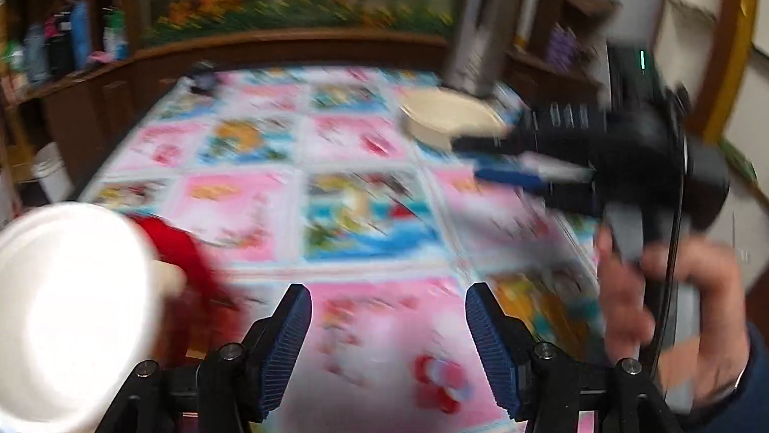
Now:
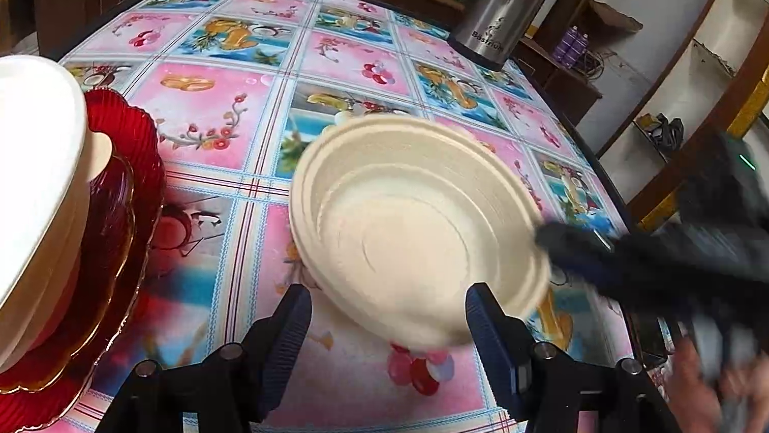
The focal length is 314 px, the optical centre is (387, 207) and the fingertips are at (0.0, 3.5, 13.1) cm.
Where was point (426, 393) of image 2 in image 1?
[451, 412]
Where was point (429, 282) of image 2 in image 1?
[446, 315]
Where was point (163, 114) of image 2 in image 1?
[201, 224]
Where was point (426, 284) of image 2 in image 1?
[443, 317]
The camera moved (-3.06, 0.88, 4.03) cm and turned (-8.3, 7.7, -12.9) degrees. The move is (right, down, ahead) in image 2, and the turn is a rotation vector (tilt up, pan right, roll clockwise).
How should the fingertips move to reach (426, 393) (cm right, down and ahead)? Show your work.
Same point in image 1: (451, 412)
Lens distortion: large, but it mostly cancels out here
Corrected for the turn = (451, 412) rotated by (8.3, -7.7, 12.9) degrees = (367, 355)
Parallax in x = 367 − 426 = -59 px
Pixels from centre = 367 − 387 = -20 px
Depth = (focal length × move right − pixels from centre × move ahead) ÷ parallax = (314 × (-3.06) − (-20) × 4.03) ÷ (-59) = (-960.84 − (-80.6)) ÷ (-59) = -880.24 ÷ (-59) = 14.9 cm
Right of the camera ≈ 2.1 cm
Down from the camera ≈ 10.1 cm
From the fingertips = (right, down, depth) − fingertips = (2.1, 10.1, 14.9) − (0.0, 3.5, 13.1) = (2.1, 6.6, 1.8) cm
Would the fingertips close on that exact spot? no
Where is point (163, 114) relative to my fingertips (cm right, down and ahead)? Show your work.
Same point in image 1: (201, 224)
Lens distortion: too large to triangulate
Depth ≈ 19.2 cm
Right of the camera ≈ -17.5 cm
Down from the camera ≈ -7.3 cm
From the fingertips = (right, down, depth) − fingertips = (-17.5, -7.3, 19.2) − (0.0, 3.5, 13.1) = (-17.5, -10.8, 6.1) cm
Would the fingertips close on that exact spot? no
